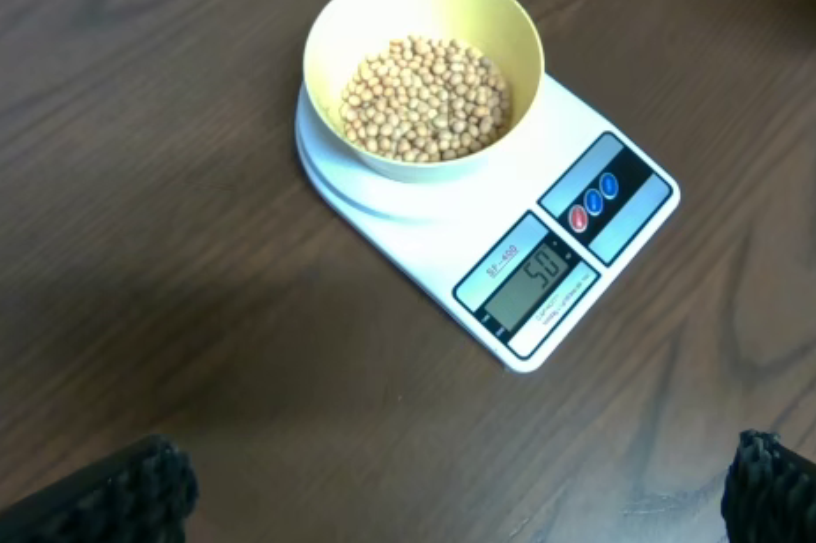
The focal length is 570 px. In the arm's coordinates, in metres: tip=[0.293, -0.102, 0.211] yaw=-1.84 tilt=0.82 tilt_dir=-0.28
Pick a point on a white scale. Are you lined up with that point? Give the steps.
White scale: pixel (513, 238)
Where the gripper would land if it went straight down: (452, 483)
Gap right in the picture: about 0.032 m
Gap up in the picture: about 0.128 m
Picture right, in the arm's axes = (cos(yaw), sin(yaw)) = (cos(-1.84), sin(-1.84)) = (-0.266, -0.964)
Picture up, in the arm's axes = (-sin(yaw), cos(yaw)) = (0.964, -0.266)
Move = gap right * picture right + gap up * picture up = 0.032 * (-0.266, -0.964) + 0.128 * (0.964, -0.266) = (0.115, -0.065) m
Goal = tip + move = (0.293, -0.102) + (0.115, -0.065) = (0.408, -0.167) m
Distance to move = sqrt(0.115^2 + (-0.065)^2) = 0.132 m
Lined up (within 0.02 m)? 0.132 >= 0.02, so no
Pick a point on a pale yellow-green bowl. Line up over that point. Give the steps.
Pale yellow-green bowl: pixel (434, 0)
Where the gripper would land if it went straight down: (452, 483)
Gap right in the picture: about -0.015 m
Gap up in the picture: about 0.249 m
Picture right, in the arm's axes = (cos(yaw), sin(yaw)) = (cos(-1.84), sin(-1.84)) = (-0.266, -0.964)
Picture up, in the arm's axes = (-sin(yaw), cos(yaw)) = (0.964, -0.266)
Move = gap right * picture right + gap up * picture up = -0.015 * (-0.266, -0.964) + 0.249 * (0.964, -0.266) = (0.244, -0.052) m
Goal = tip + move = (0.293, -0.102) + (0.244, -0.052) = (0.537, -0.154) m
Distance to move = sqrt(0.244^2 + (-0.052)^2) = 0.249 m
Already lined up (within 0.02 m)? 0.249 >= 0.02, so no
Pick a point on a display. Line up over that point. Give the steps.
Display: pixel (540, 272)
Where the gripper would land if it went straight down: (452, 483)
Gap right in the picture: about 0.047 m
Gap up in the picture: about 0.109 m
Picture right, in the arm's axes = (cos(yaw), sin(yaw)) = (cos(-1.84), sin(-1.84)) = (-0.266, -0.964)
Picture up, in the arm's axes = (-sin(yaw), cos(yaw)) = (0.964, -0.266)
Move = gap right * picture right + gap up * picture up = 0.047 * (-0.266, -0.964) + 0.109 * (0.964, -0.266) = (0.093, -0.074) m
Goal = tip + move = (0.293, -0.102) + (0.093, -0.074) = (0.386, -0.176) m
Distance to move = sqrt(0.093^2 + (-0.074)^2) = 0.119 m
Already lined up (within 0.02 m)? 0.119 >= 0.02, so no
